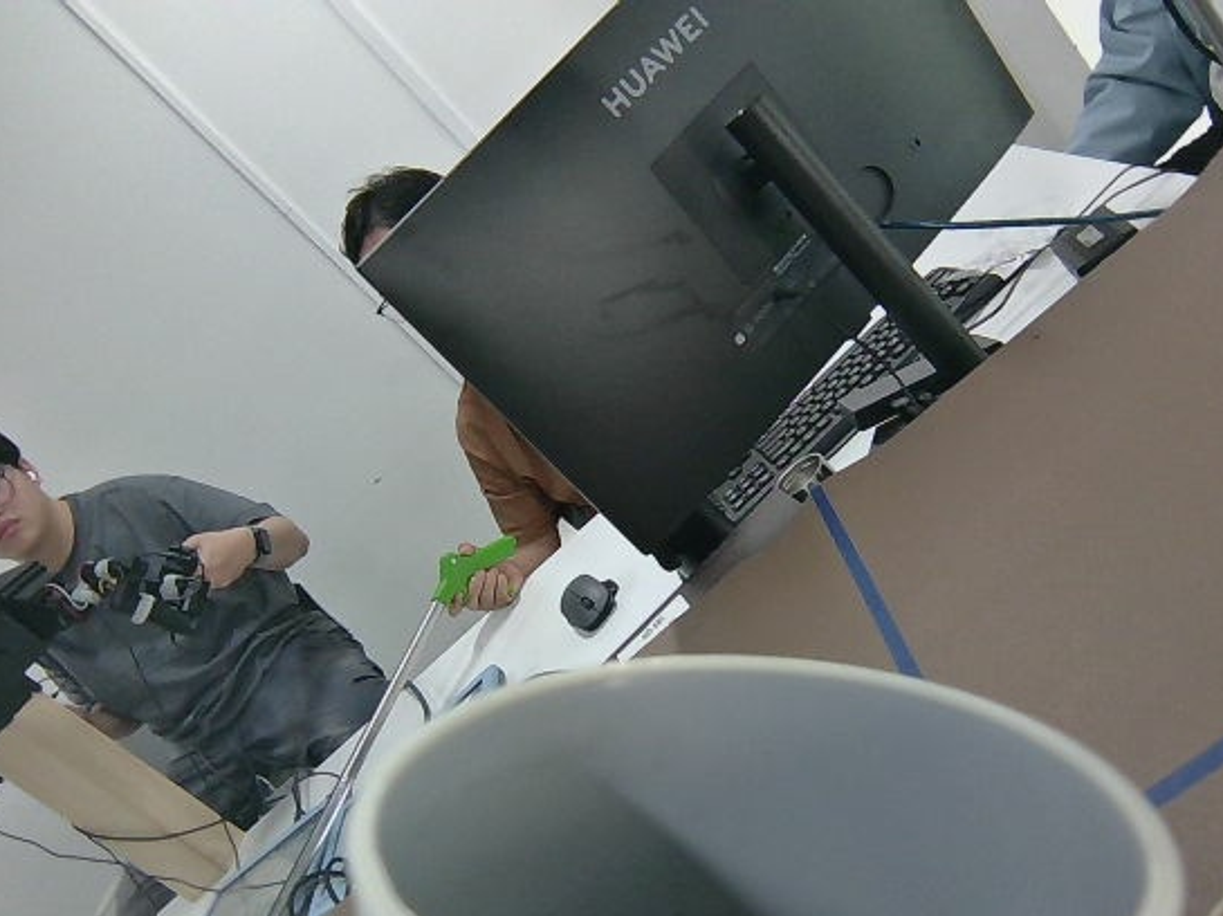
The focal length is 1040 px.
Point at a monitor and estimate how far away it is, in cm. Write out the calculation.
Position in the image: (620, 279)
Endpoints: (571, 49), (855, 330)
Size in pixels = √((855 - 571)² + (330 - 49)²) = 400 px
Actual size ≈ 31.5 cm
Depth = focal length × actual size / size in pixels = 1040 × 31.5 / 400 = 81.9 cm
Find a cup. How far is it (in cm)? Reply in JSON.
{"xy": [719, 865], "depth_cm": 15.4}
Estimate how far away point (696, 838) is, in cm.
15.3
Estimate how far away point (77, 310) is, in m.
2.525
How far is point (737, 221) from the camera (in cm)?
81.9
